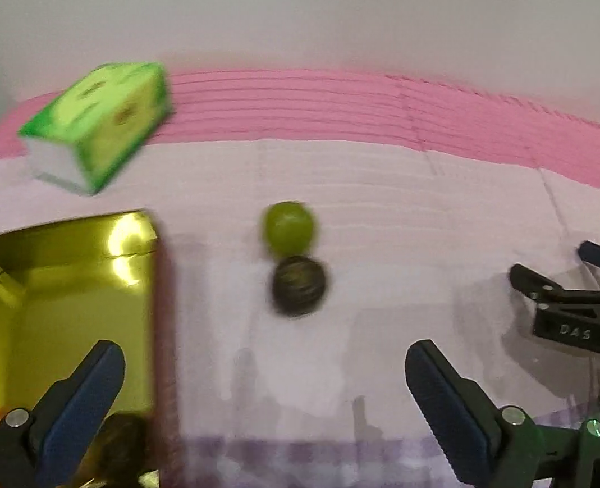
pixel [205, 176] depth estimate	282 mm
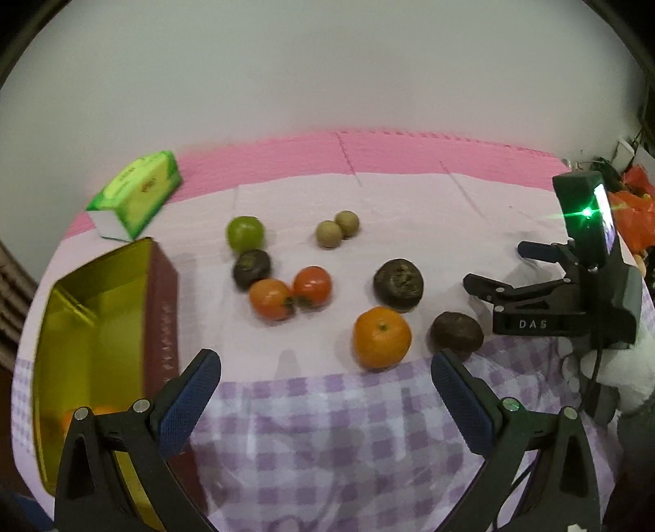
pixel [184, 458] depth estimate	114 mm
